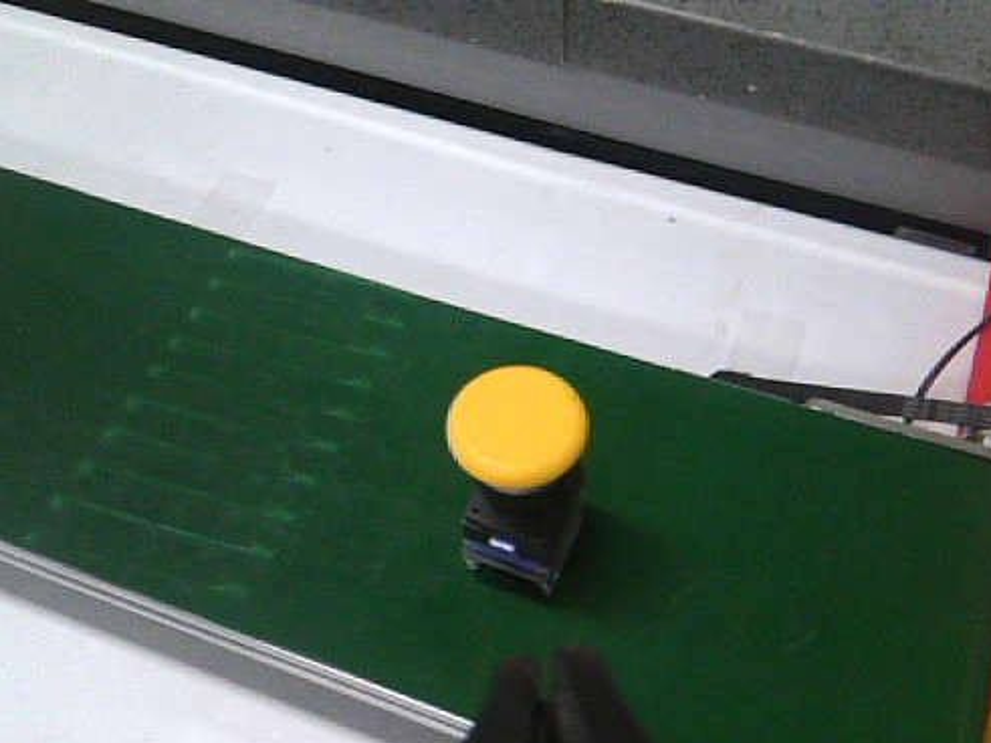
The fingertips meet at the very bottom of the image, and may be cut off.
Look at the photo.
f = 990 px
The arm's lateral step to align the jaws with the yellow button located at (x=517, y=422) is 10 millimeters to the left.
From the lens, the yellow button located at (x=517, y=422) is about 264 millimeters away.
